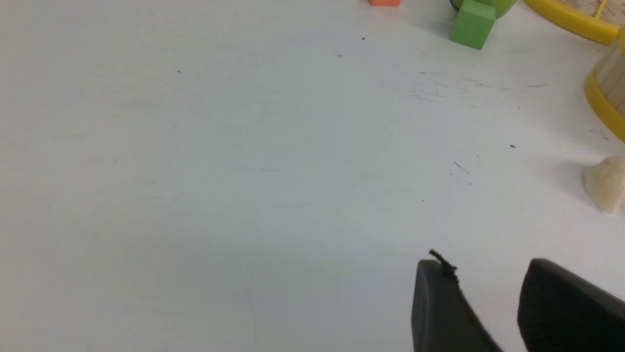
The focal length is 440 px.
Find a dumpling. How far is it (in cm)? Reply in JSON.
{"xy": [605, 183], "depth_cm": 31.6}
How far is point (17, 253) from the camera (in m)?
0.212
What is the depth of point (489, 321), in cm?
23.3
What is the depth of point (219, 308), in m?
0.211
